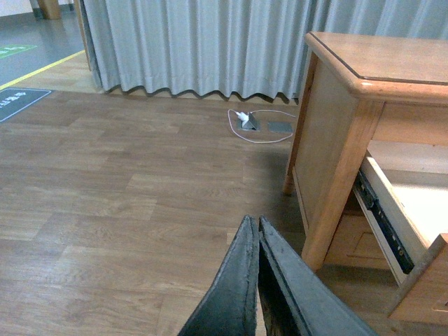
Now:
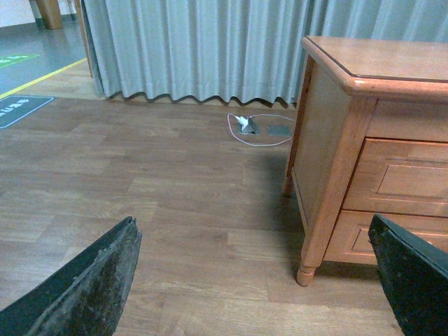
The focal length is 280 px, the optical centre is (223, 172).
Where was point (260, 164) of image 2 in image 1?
[260, 162]
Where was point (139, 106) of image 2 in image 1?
[138, 100]
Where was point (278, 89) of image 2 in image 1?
[279, 84]
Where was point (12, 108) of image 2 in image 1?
[9, 101]
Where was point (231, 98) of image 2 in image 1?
[231, 93]
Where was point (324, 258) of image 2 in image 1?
[324, 261]
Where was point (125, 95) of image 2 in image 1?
[124, 89]
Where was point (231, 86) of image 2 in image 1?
[231, 81]
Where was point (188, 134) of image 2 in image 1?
[188, 129]
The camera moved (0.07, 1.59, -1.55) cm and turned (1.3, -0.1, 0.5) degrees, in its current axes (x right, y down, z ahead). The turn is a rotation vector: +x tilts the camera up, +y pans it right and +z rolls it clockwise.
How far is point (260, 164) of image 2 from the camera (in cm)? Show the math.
In image 1: (260, 162)
Lens distortion: small
With the camera's turn undone = (260, 162) rotated by (-1.3, 0.1, -0.5) degrees = (260, 168)
Disparity in y = 168 - 164 = 4 px, too small to triangulate
Depth ≈ 120.6 cm
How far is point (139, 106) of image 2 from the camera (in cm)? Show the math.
In image 1: (138, 100)
Lens distortion: small
With the camera's turn undone = (138, 100) rotated by (-1.3, 0.1, -0.5) degrees = (138, 108)
Disparity in y = 108 - 106 = 2 px, too small to triangulate
Depth ≈ 175.3 cm
